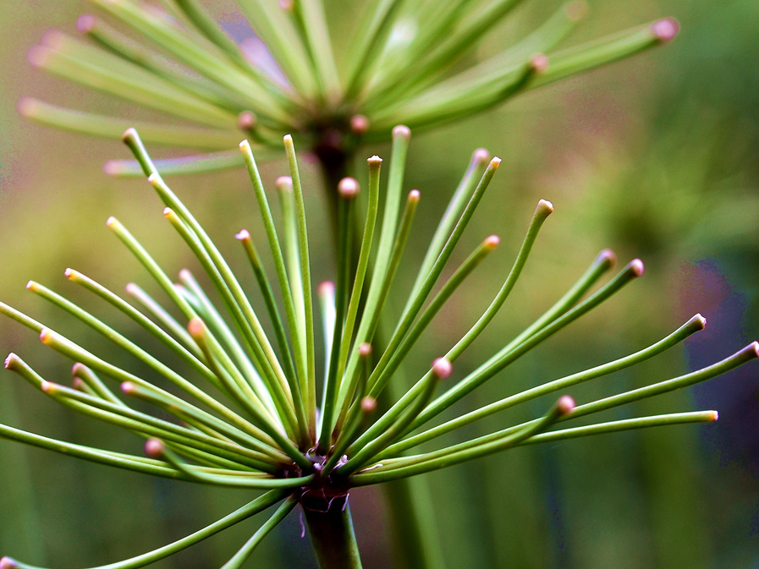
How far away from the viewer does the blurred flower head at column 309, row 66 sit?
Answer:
7.4 inches.
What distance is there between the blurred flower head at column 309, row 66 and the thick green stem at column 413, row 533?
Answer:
Looks like 3.4 inches.
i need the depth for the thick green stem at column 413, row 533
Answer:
The depth is 7.0 inches.
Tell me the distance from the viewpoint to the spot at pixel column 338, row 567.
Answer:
Approximately 5.2 inches.
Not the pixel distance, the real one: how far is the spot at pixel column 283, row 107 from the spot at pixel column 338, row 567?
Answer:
Straight line: 3.5 inches.
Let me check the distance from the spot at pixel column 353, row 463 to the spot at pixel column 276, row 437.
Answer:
The distance is about 0.4 inches.
